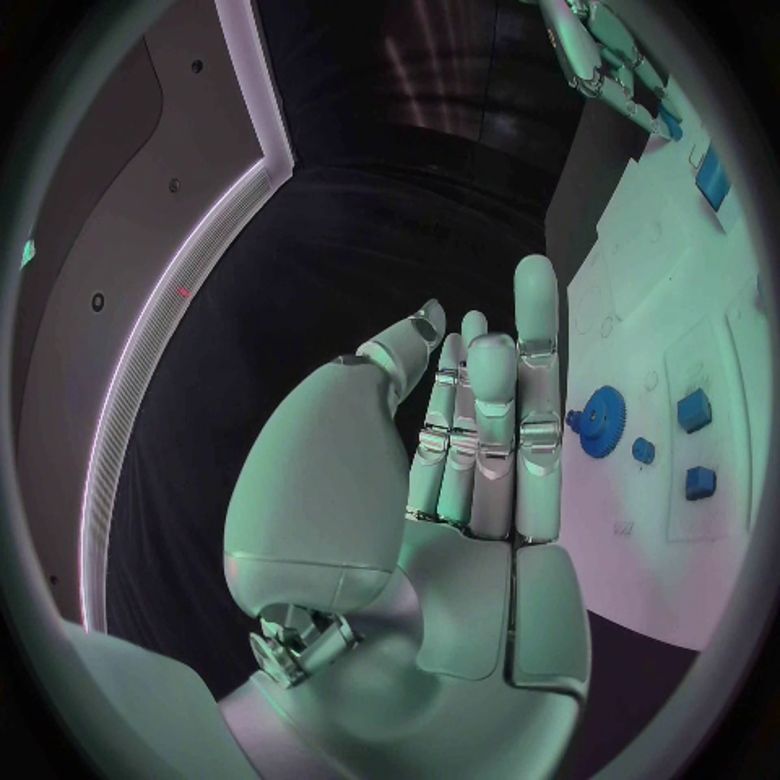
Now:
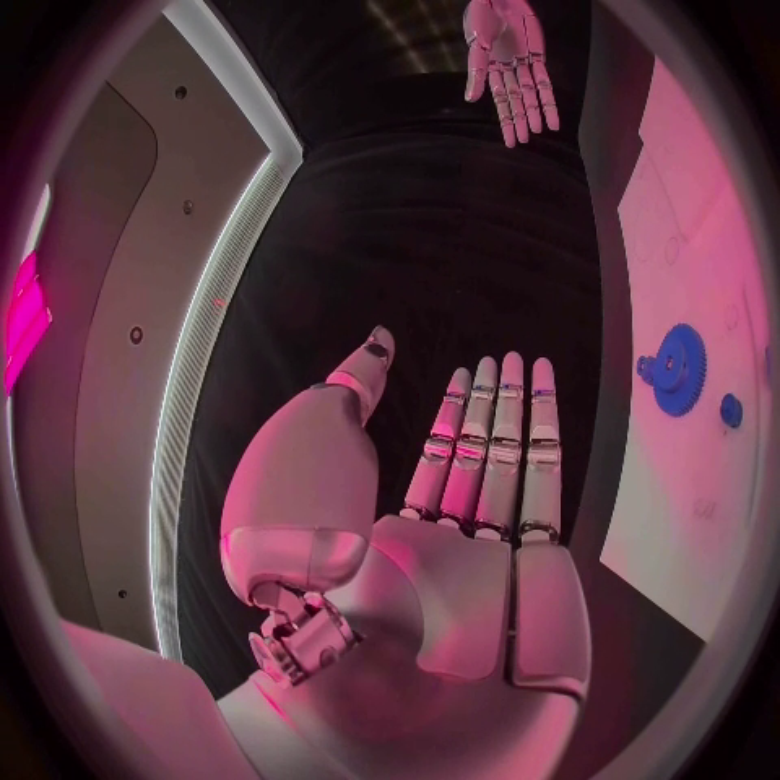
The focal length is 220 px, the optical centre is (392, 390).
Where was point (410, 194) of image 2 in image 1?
[387, 237]
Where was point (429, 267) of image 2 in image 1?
[395, 309]
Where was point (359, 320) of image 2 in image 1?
[327, 343]
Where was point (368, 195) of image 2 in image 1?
[347, 228]
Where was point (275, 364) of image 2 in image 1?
[232, 370]
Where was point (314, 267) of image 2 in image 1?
[285, 283]
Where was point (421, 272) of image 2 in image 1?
[387, 312]
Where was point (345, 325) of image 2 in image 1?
[307, 347]
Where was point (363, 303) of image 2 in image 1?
[328, 329]
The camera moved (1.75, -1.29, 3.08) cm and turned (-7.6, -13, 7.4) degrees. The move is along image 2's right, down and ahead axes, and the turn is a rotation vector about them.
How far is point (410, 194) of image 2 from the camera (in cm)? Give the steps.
Match in image 1: (387, 237)
Lens distortion: too large to triangulate
Depth by eye ≈ 82.4 cm
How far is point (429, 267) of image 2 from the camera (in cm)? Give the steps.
Match in image 1: (395, 309)
Lens distortion: too large to triangulate
Depth by eye ≈ 70.3 cm
